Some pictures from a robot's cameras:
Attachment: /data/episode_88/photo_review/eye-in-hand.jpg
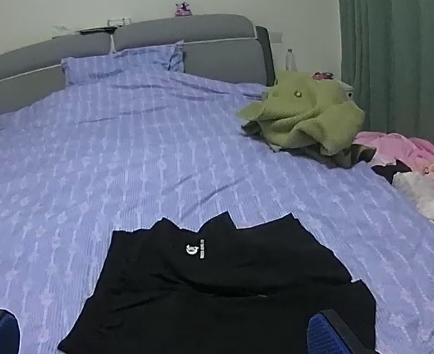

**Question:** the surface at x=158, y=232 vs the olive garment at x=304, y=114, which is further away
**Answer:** olive garment at x=304, y=114

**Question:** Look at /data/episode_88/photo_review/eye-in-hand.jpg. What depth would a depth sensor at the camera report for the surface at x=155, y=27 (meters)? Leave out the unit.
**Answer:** 1.98

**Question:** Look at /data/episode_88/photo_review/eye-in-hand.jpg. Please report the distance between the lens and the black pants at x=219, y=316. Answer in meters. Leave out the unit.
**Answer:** 0.56

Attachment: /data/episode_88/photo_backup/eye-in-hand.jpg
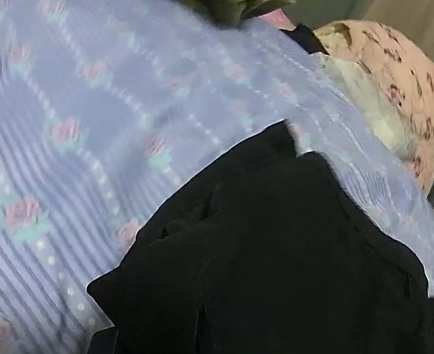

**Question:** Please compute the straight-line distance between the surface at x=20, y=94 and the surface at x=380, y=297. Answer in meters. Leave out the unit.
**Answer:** 0.29

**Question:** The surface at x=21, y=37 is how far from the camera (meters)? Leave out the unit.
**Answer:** 0.23

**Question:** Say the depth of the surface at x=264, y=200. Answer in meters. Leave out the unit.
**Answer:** 0.20

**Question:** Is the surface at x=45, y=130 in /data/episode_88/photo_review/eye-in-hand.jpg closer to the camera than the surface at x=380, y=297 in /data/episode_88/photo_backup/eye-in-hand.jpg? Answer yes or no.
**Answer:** No.

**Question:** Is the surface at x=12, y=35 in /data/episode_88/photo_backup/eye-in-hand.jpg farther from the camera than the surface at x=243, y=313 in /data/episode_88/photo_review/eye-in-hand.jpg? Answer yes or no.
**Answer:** No.

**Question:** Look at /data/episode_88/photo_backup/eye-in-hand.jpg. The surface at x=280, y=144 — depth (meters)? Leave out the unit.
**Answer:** 0.25

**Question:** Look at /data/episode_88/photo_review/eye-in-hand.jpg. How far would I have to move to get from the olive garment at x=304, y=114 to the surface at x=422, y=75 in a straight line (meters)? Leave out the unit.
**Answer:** 1.02

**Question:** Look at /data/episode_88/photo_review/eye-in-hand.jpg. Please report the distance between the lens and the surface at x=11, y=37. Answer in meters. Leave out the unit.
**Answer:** 1.95

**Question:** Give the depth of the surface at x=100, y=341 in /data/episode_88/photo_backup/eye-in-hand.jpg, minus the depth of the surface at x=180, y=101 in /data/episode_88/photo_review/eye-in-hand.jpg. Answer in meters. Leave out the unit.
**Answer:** -1.54

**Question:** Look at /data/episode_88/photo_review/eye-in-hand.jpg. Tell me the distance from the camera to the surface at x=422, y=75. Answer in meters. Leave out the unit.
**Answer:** 1.57

